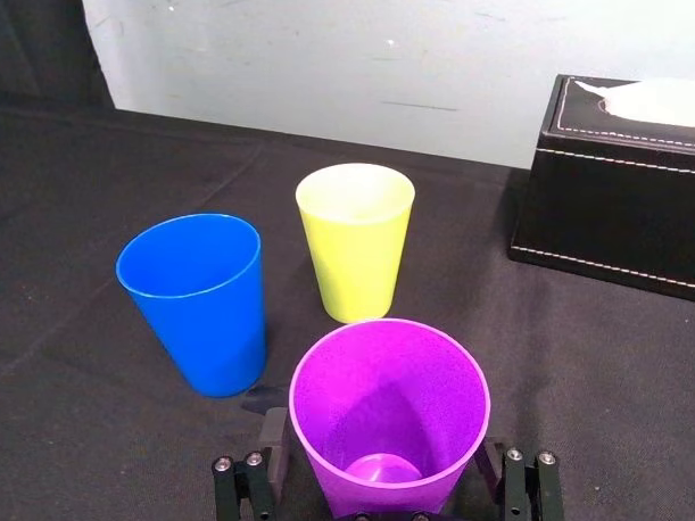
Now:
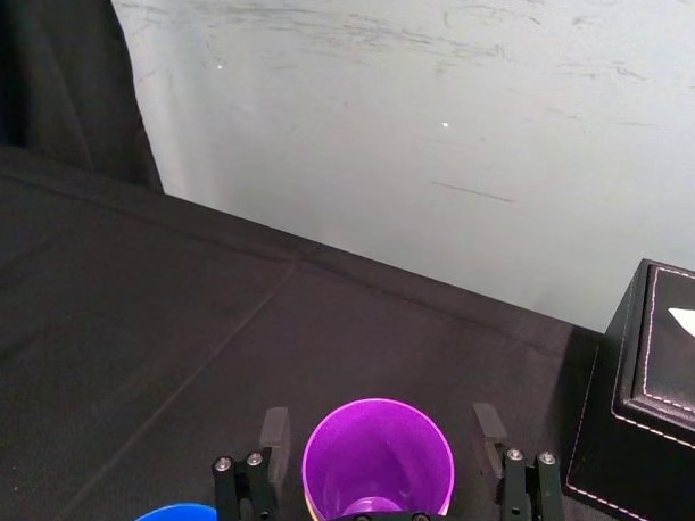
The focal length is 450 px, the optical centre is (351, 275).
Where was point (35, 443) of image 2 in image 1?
[39, 271]
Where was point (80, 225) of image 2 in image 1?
[49, 135]
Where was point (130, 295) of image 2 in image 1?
[110, 176]
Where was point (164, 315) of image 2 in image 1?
[146, 186]
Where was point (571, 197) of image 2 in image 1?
[507, 98]
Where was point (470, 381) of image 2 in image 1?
[428, 204]
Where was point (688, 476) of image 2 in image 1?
[597, 191]
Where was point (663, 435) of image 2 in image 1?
[575, 154]
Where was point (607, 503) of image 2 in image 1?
[544, 254]
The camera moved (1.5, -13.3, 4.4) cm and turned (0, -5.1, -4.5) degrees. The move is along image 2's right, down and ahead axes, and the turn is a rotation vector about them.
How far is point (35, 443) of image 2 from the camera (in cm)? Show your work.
Same point in image 1: (39, 271)
Lens distortion: small
Without the rotation = (39, 271) rotated by (0, 5.1, 4.5) degrees = (96, 250)
Disparity in y = 250 − 443 = -193 px
Pixels from centre = 250 − 275 = -25 px
Depth = (focal length × move down − pixels from centre × move ahead) / disparity = (450 × (-13.3) − (-25) × 4.4) / (-193) = (-5985 − (-110)) / (-193) = -5875 / (-193) = 30.4 cm
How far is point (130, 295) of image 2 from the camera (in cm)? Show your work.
Same point in image 1: (110, 176)
Lens distortion: small
Without the rotation = (110, 176) rotated by (0, 5.1, 4.5) degrees = (167, 164)
Disparity in y = 164 − 295 = -131 px
Pixels from centre = 164 − 275 = -111 px
Depth = (focal length × move down − pixels from centre × move ahead) / disparity = (450 × (-13.3) − (-111) × 4.4) / (-131) = (-5985 − (-488.4)) / (-131) = -5496.6 / (-131) = 42.0 cm
